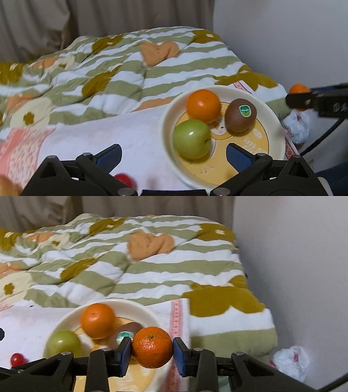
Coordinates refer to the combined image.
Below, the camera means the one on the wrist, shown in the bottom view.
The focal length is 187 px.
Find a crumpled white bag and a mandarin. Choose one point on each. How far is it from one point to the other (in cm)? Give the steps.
Crumpled white bag: pixel (292, 362), depth ≈ 45.6 cm
Mandarin: pixel (152, 347), depth ≈ 12.3 cm
Difference in the image plane ≈ 49.8 cm
Depth difference = 45.6 - 12.3 = 33.3 cm
Distance = sqrt(difference in the image plane^2 + depth difference^2) = sqrt(49.8^2 + 33.3^2) = 59.9 cm
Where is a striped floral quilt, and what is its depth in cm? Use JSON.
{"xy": [123, 268], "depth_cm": 76.0}
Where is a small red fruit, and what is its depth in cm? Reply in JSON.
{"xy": [17, 360], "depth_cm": 25.1}
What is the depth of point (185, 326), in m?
0.304
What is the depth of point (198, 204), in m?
1.222
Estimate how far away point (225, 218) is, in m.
1.134
